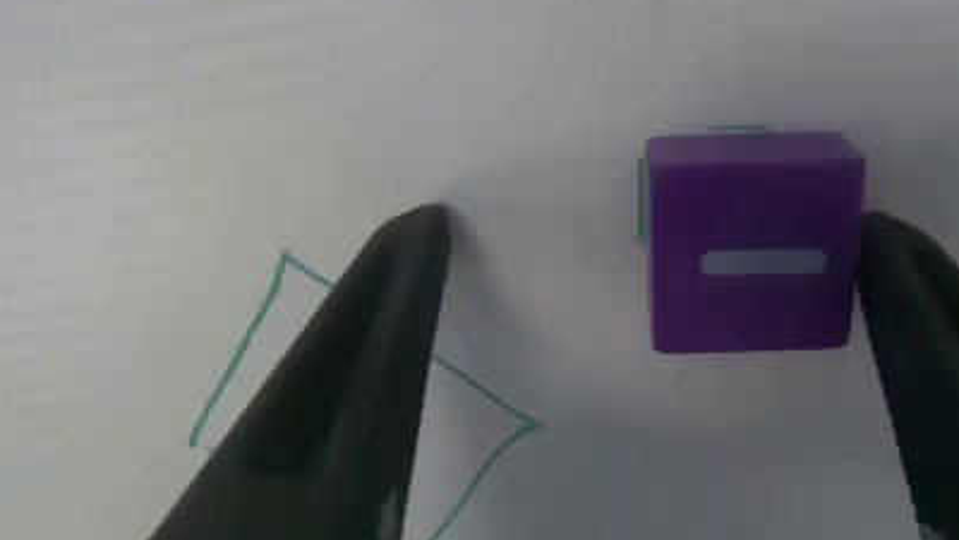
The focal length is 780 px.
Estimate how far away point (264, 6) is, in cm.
11.3
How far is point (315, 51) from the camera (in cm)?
11.6
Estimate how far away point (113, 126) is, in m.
0.12
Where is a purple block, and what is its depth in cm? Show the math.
Location: (754, 195)
Edges: (650, 245), (859, 239)
Apparent span = sqrt((859 - 650)^2 + (245 - 239)^2) = 209 px
Physical span ≈ 2.9 cm
Distance from the camera = focal length * physical span / apparent span = 780 * 2.9 / 209 = 10.8 cm
